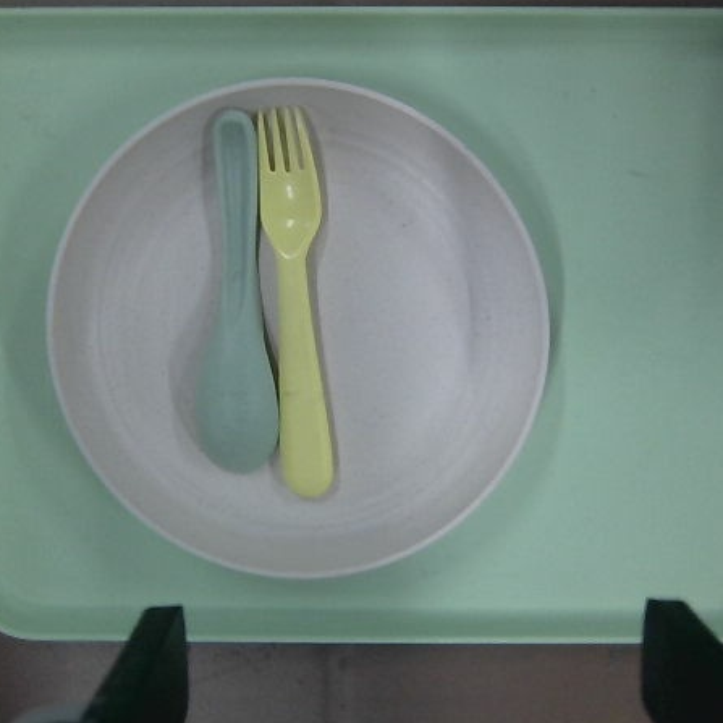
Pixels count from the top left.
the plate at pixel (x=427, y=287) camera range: 31.9 centimetres
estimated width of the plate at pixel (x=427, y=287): 20.1 centimetres
